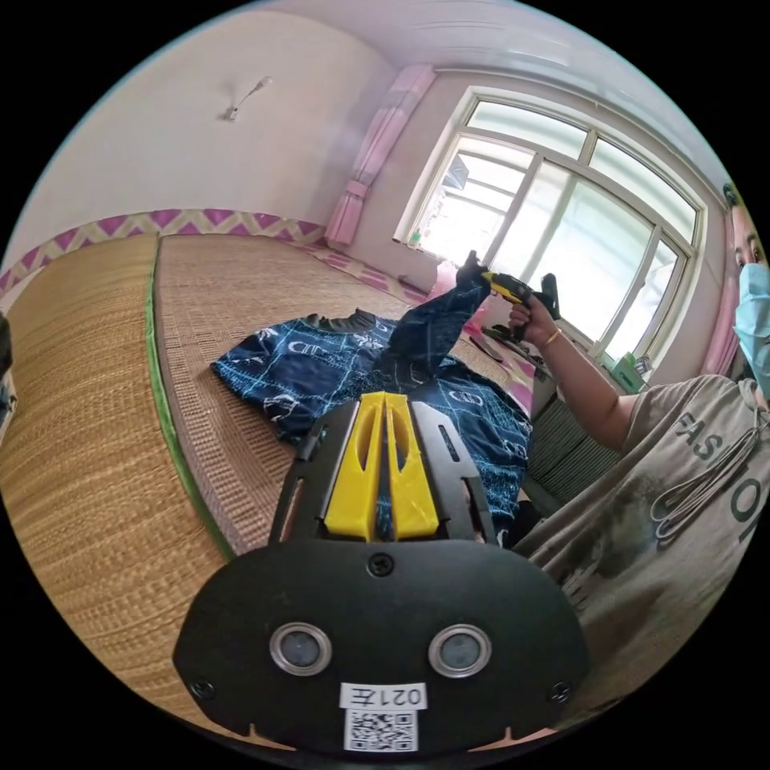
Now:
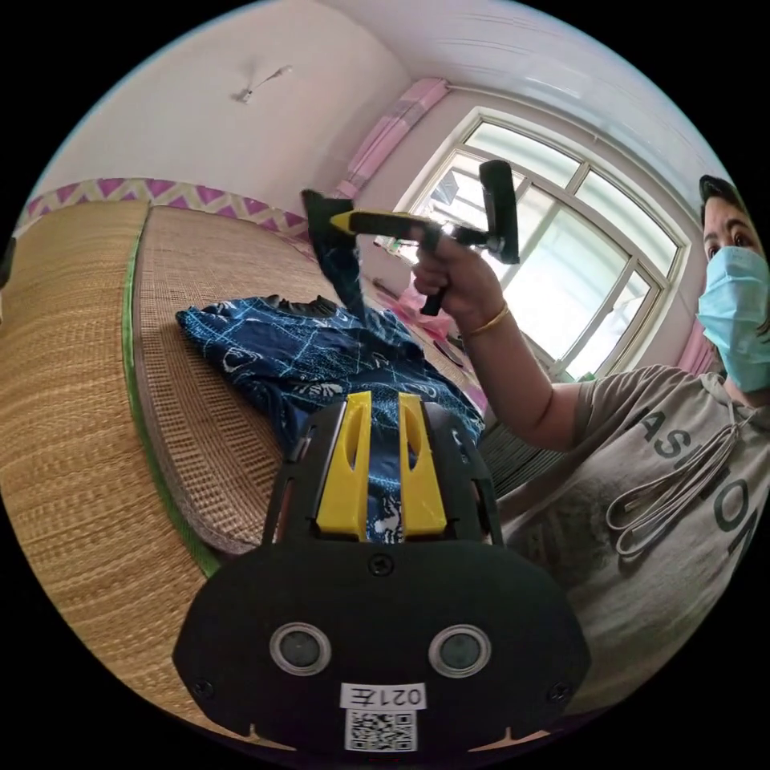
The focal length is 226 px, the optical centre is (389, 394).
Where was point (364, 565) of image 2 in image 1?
on the gripper
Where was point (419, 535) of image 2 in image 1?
on the gripper
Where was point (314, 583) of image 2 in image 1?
on the gripper
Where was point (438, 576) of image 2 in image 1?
on the gripper
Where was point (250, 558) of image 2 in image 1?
on the gripper
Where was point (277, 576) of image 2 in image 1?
on the gripper
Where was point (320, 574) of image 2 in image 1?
on the gripper
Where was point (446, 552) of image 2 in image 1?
on the gripper
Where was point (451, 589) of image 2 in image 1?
on the gripper
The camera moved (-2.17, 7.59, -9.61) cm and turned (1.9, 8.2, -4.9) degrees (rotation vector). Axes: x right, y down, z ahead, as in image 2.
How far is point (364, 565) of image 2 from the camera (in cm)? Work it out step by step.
Same point in image 1: it moves with the camera, so can't triangulate
Depth ~ 4.7 cm
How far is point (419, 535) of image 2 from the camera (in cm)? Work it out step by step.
Same point in image 1: it moves with the camera, so can't triangulate
Depth ~ 6.2 cm
